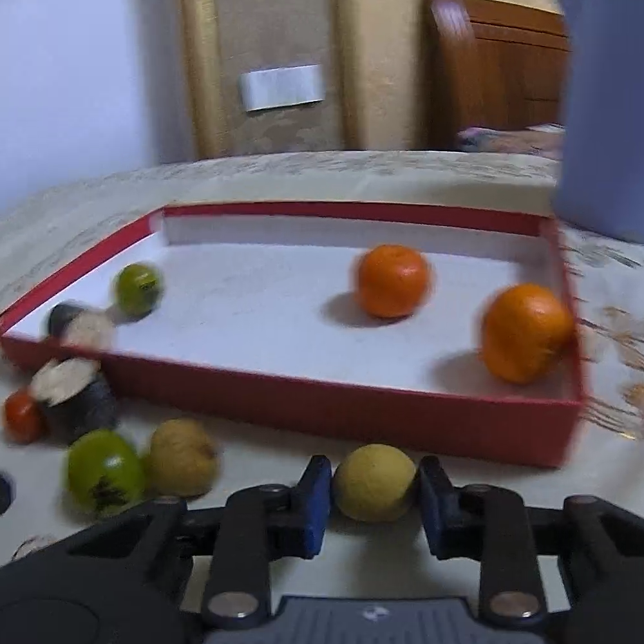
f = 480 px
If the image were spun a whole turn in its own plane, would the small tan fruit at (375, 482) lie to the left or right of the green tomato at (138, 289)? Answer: right
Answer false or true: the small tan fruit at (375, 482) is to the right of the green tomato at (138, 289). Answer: true
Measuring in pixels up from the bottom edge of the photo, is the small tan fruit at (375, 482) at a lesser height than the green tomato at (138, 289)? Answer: yes
